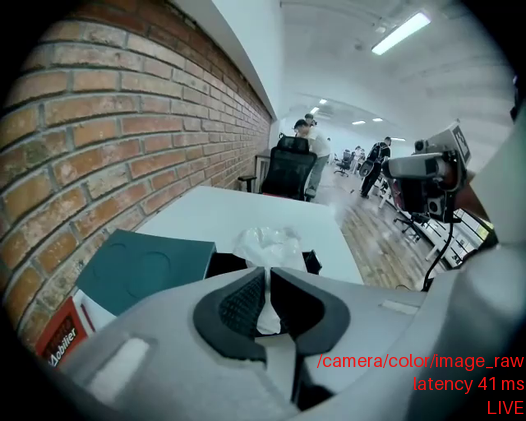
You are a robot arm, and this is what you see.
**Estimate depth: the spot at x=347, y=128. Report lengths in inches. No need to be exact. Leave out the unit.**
146

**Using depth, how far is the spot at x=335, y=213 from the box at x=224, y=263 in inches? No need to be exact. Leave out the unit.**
87

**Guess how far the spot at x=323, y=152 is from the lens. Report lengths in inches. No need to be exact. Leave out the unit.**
83

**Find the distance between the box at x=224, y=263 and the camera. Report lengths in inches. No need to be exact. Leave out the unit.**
8

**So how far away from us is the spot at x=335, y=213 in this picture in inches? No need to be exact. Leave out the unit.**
79

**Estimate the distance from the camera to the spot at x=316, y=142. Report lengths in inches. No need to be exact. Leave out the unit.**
81

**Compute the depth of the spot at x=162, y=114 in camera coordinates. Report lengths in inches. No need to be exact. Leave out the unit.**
11

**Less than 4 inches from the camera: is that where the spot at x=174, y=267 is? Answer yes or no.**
no

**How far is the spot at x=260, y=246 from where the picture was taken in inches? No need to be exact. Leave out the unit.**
5

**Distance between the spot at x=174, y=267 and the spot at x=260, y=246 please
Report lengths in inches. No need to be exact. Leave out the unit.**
5

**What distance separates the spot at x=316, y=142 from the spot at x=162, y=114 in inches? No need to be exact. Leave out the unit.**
94

